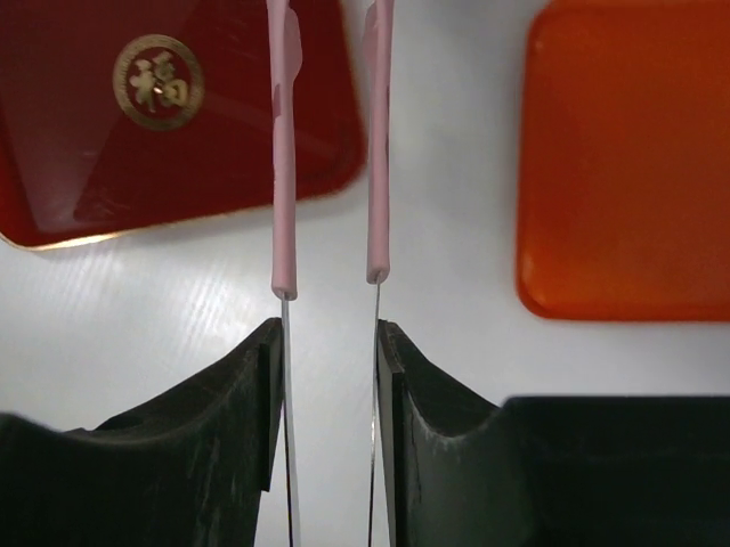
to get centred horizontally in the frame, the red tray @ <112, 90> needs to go right.
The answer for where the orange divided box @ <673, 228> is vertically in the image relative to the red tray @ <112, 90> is down.
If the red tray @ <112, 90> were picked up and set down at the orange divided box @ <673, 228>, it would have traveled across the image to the right.
